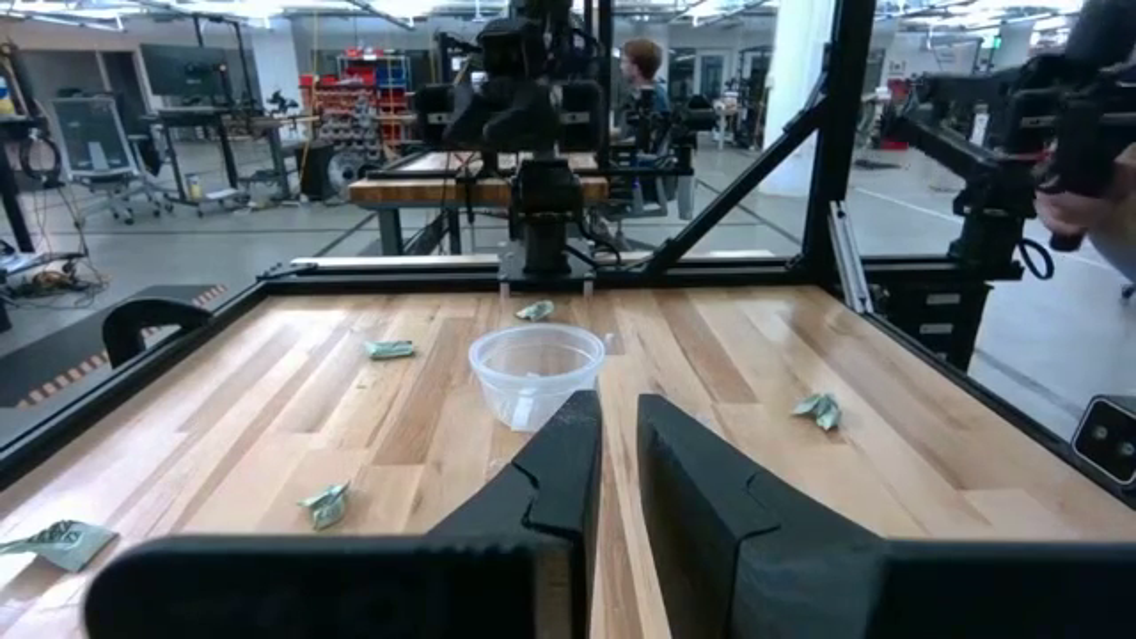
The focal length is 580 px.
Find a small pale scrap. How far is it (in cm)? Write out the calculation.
Position in the image: (68, 542)
Edges: (52, 563), (64, 520)
Size in pixels = sqrt((64 - 52)^2 + (563 - 520)^2) = 45 px
True size ≈ 2.5 cm
Distance = focal length * true size / size in pixels = 580 * 2.5 / 45 = 32.2 cm
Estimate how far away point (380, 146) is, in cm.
408.4
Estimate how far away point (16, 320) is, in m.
2.764
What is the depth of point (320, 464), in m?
0.411
